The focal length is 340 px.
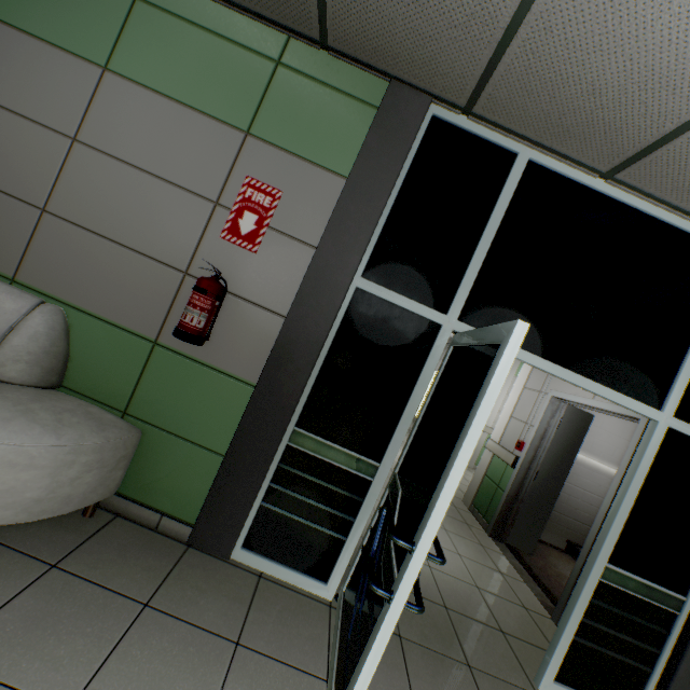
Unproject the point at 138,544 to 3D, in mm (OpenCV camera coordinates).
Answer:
(-1242, 1204, 2076)

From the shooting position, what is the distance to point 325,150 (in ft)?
7.42

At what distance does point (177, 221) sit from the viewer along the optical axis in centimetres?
225

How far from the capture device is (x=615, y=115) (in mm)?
1822

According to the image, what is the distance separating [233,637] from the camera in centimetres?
177

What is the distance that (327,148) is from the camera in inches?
89.0

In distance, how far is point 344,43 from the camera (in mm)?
2113

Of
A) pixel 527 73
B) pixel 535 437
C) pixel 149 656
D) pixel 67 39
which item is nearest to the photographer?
pixel 149 656

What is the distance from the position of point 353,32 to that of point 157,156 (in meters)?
1.42

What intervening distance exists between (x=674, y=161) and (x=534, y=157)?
28.3 inches

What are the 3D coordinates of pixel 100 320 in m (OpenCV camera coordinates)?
(-1.60, -0.16, 2.26)

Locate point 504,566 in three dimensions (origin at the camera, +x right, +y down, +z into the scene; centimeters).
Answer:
(183, 255, 398)

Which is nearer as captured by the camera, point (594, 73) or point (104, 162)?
point (594, 73)

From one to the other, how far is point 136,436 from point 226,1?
281 cm

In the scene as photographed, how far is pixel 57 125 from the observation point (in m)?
2.23

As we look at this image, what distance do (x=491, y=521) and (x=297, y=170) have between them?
4.95m

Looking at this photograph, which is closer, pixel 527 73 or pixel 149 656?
pixel 149 656

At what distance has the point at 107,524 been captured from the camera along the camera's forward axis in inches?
83.7

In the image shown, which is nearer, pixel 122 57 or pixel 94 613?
pixel 94 613

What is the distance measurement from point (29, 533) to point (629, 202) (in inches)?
162

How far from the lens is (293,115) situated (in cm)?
226

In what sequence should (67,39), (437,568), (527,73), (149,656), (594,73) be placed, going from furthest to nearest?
(437,568) > (67,39) > (527,73) > (594,73) > (149,656)

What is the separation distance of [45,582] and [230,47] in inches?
126
